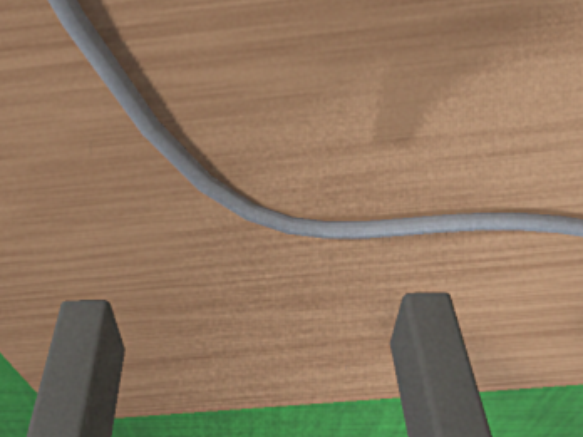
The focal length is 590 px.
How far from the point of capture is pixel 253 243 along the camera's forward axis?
18.7 centimetres

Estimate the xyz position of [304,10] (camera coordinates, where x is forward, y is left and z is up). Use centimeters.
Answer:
(12.8, -0.3, 4.5)

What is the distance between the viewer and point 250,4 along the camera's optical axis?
0.413ft

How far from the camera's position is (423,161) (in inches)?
6.45

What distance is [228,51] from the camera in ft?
0.440

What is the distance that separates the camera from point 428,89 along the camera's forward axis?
0.477ft

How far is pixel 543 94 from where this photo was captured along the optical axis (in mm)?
148

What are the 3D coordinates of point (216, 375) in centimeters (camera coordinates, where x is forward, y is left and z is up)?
(25.3, 3.2, -6.7)

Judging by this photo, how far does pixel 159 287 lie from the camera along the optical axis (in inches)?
7.98

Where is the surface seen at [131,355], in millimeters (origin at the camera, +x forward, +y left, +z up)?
(237, 64, -55)

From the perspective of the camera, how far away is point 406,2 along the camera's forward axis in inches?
5.02

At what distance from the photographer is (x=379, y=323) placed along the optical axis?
0.745 feet
